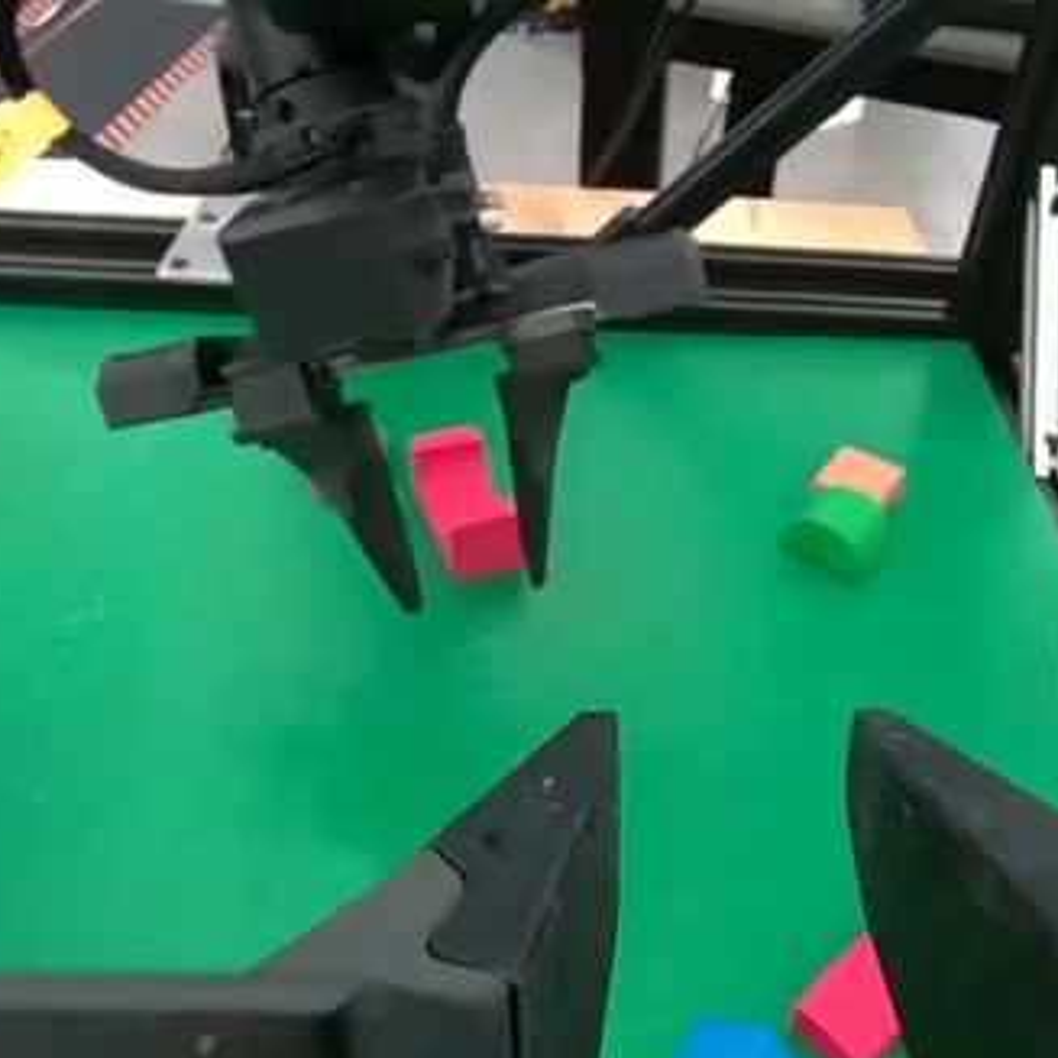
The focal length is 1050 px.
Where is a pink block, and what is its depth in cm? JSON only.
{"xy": [461, 503], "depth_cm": 43.1}
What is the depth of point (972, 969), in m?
0.075
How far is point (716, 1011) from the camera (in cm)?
31.6
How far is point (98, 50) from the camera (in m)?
3.163
